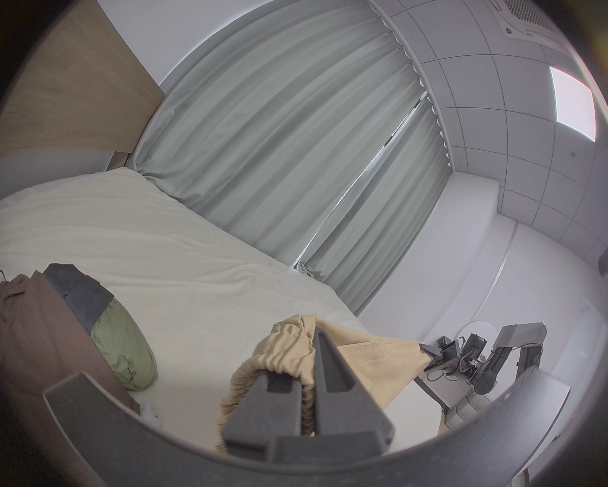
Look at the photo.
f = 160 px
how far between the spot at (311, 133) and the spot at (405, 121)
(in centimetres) 111.7 centimetres
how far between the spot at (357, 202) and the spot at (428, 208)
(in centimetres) 137.7 centimetres
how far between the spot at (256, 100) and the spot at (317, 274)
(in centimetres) 146.3 centimetres
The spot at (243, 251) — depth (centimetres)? 96.8 centimetres
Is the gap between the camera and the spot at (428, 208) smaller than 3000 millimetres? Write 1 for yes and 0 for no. 1
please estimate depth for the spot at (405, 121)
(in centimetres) 125.7 centimetres
